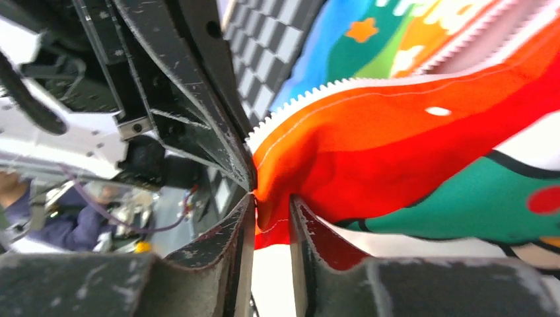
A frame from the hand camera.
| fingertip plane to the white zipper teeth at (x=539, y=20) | 41 mm |
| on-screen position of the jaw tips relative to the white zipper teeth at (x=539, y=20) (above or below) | below |
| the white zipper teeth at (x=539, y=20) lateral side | right |
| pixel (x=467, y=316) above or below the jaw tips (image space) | below |
